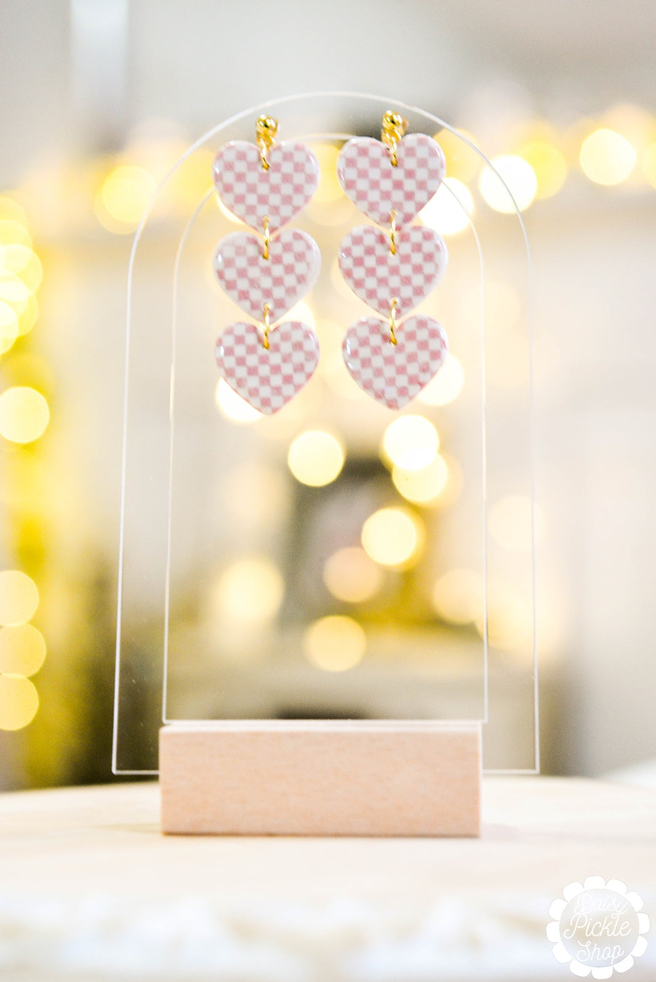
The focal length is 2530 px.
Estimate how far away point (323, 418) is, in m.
0.539
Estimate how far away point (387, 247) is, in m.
0.507
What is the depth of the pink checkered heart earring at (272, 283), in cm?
50.8
